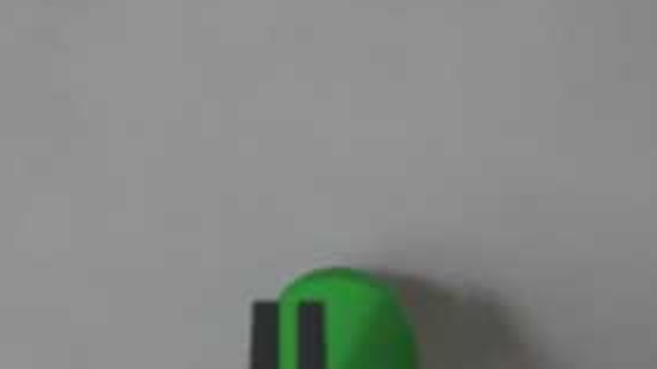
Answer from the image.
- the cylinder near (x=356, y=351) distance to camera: 13 centimetres.
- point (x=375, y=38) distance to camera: 15 centimetres.
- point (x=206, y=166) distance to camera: 15 centimetres.
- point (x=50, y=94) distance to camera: 15 centimetres.
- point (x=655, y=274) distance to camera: 15 centimetres.
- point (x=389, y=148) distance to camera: 15 centimetres.
